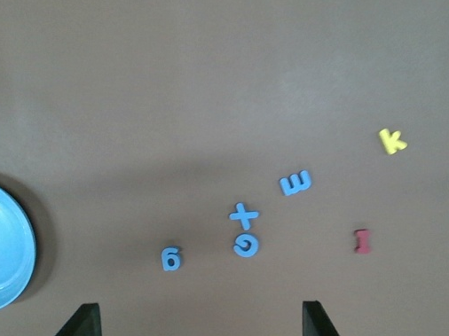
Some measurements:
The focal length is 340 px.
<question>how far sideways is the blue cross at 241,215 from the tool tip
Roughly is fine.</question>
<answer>Should be 4 centimeters right.</answer>
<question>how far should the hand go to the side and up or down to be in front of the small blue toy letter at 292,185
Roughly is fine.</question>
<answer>Jog 10 centimeters right and 2 centimeters up.</answer>
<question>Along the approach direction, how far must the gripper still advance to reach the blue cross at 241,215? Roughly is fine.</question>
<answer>Approx. 29 centimeters.</answer>
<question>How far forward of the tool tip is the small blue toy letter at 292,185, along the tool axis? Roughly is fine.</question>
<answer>It's 29 centimeters.</answer>
